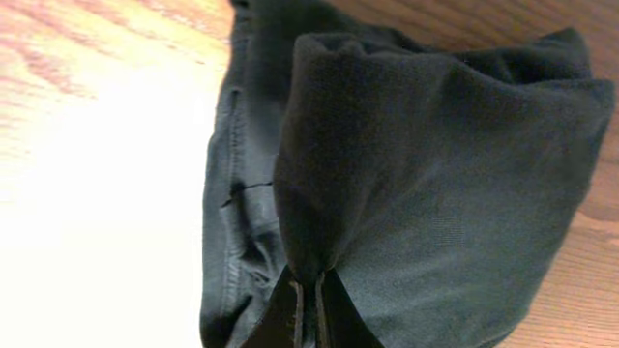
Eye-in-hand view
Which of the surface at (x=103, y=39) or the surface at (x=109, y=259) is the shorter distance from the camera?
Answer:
The surface at (x=103, y=39)
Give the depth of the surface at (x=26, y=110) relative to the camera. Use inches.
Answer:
Approx. 5.4 inches
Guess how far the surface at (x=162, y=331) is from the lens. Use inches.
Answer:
Approx. 7.3 inches
